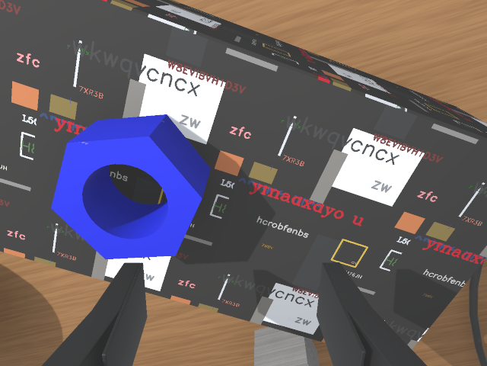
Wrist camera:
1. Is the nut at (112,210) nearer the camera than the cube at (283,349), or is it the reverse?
the nut
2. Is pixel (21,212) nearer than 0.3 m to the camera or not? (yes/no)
yes
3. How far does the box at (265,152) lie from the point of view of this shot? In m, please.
0.118 m
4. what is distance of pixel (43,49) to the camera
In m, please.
0.107 m
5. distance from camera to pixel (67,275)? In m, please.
0.241 m
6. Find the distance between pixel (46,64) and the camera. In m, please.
0.108 m
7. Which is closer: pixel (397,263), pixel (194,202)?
pixel (194,202)
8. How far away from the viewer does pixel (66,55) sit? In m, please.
0.107 m
